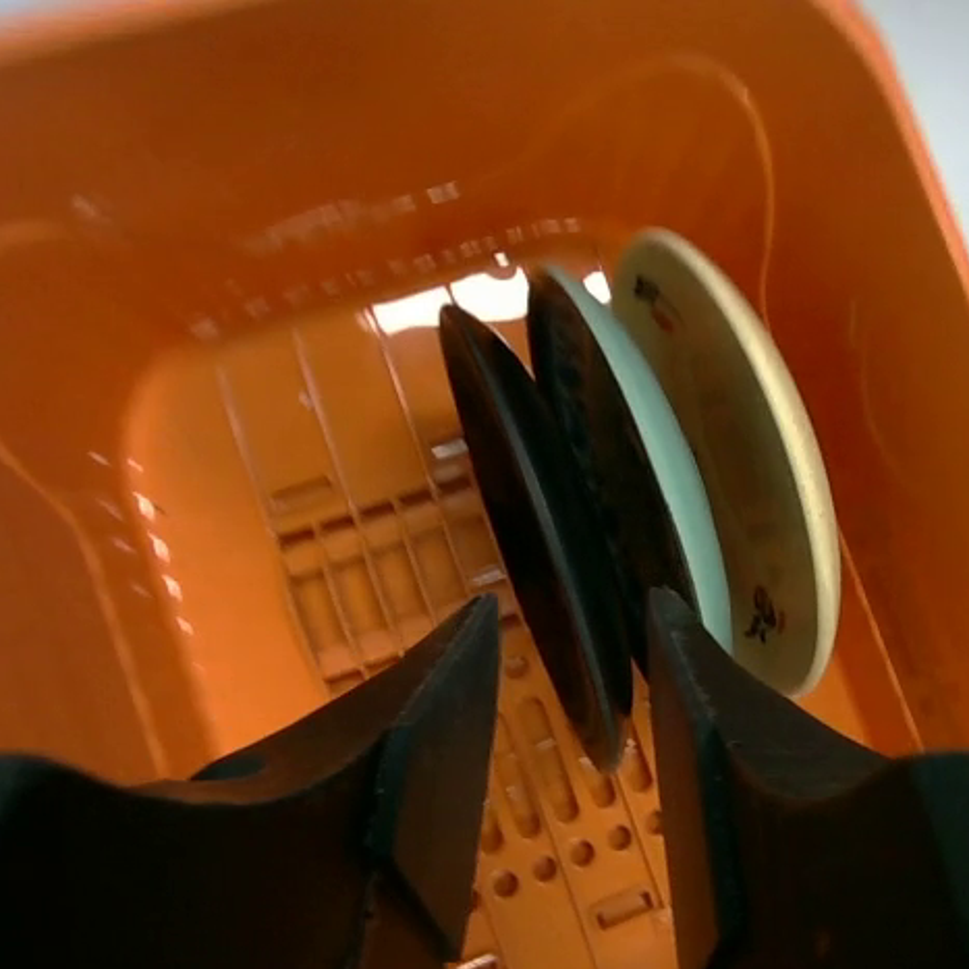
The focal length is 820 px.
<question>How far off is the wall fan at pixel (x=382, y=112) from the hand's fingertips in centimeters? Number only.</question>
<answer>No wall fan in view</answer>
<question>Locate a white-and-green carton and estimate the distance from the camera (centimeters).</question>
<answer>No white-and-green carton visible</answer>
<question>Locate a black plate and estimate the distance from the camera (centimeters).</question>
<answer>(x=517, y=478), 19.1 cm</answer>
